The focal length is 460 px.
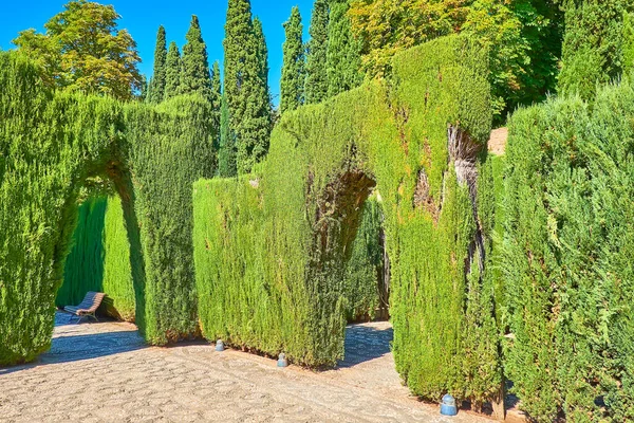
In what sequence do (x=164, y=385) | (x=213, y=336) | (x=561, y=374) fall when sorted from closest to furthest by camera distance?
(x=561, y=374) < (x=164, y=385) < (x=213, y=336)

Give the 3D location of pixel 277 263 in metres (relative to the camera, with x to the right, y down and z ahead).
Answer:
(-0.56, 0.74, 6.56)

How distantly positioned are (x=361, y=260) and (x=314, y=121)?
5.26m

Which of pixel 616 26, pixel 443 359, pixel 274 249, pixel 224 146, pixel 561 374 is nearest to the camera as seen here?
pixel 561 374

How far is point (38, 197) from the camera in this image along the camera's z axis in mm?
6707

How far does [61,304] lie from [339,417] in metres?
11.9

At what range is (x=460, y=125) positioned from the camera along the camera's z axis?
435 cm

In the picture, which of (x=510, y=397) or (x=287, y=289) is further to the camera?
(x=287, y=289)

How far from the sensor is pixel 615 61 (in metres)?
14.1

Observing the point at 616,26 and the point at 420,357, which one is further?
the point at 616,26

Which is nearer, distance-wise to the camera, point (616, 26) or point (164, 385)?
point (164, 385)

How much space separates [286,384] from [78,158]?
4.64 meters

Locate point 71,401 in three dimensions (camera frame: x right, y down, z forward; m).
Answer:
(-2.62, 2.03, 4.92)

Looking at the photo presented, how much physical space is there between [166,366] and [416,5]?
14.8 metres

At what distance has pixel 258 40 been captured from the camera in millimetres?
33812

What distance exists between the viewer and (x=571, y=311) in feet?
11.4

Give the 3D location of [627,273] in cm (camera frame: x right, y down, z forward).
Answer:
(208, 41, 309)

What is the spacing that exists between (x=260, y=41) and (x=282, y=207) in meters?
30.3

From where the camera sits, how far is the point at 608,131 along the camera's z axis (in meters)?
3.24

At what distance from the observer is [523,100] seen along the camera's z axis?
1953 centimetres

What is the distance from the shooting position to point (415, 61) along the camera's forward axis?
4.73m

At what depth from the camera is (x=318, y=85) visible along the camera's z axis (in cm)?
2995

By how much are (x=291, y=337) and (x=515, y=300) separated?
3.30 m
